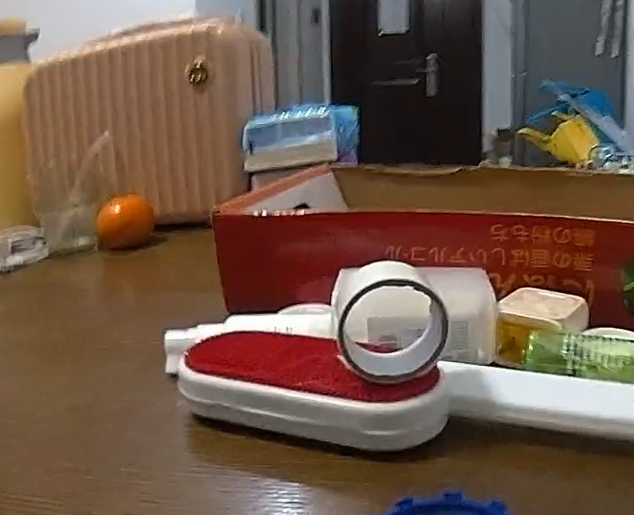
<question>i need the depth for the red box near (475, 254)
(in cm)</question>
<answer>37.2</answer>
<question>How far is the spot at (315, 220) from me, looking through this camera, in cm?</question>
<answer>40.3</answer>
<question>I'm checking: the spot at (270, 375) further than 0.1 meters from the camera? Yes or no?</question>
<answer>yes</answer>
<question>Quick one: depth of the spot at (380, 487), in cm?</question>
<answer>23.2</answer>
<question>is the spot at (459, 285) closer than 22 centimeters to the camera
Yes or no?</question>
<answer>no</answer>
